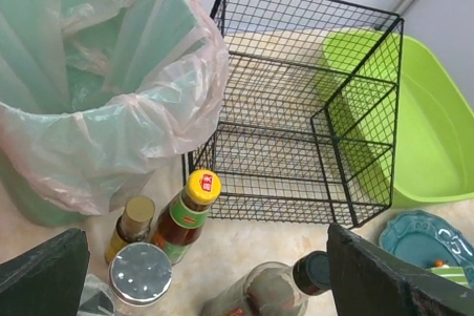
In this shot, the vertical image direction of the small bottle at pixel column 181, row 219 with respect to the silver-lidded jar at pixel column 139, row 270 is up.
For the silver-lidded jar at pixel column 139, row 270 to be centred across the width of the image, it must move to the right.
